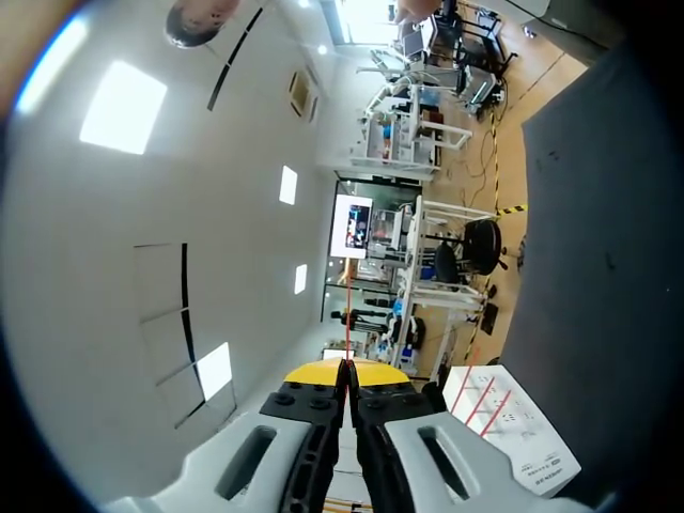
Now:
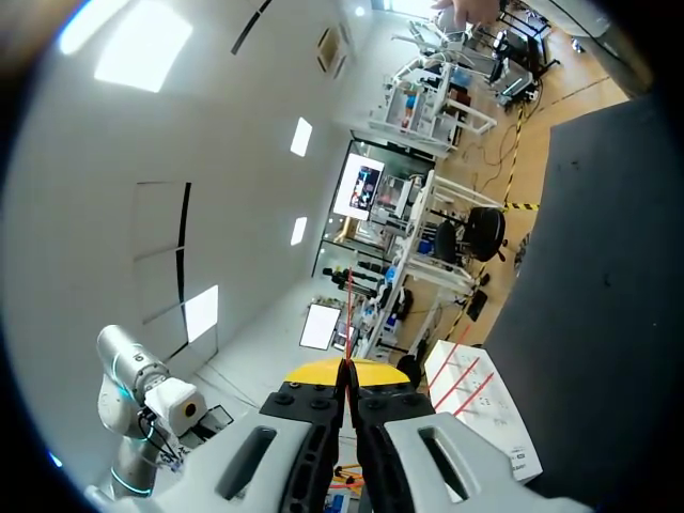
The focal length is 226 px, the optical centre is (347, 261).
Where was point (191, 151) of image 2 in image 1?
[183, 211]
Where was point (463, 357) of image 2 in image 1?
[479, 378]
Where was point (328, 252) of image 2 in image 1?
[333, 295]
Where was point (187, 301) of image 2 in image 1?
[199, 361]
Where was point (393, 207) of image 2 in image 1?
[389, 240]
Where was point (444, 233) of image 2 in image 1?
[443, 255]
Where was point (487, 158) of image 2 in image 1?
[471, 171]
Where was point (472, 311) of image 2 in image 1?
[486, 325]
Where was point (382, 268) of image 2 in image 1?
[389, 302]
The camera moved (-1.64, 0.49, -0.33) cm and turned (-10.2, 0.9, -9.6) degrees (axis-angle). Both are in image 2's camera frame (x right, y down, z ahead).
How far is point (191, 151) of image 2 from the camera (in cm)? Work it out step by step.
Same point in image 1: (183, 211)
Lens distortion: too large to triangulate
Depth by eye ≈ 137.0 cm
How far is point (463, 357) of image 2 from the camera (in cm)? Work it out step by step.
Same point in image 1: (479, 378)
Lens distortion: too large to triangulate
Depth by eye ≈ 31.2 cm
